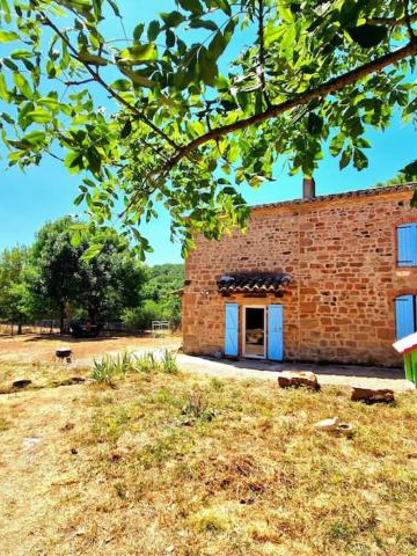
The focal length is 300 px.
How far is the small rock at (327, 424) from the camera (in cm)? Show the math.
Opposite edges: (314, 425), (339, 423)
Real span ≈ 34.5 cm
Span in pixels = √((339 - 314)² + (425 - 423)²) = 25 px
Depth = focal length × real span / span in pixels = 300 × 34.5 / 25 = 414.0 cm
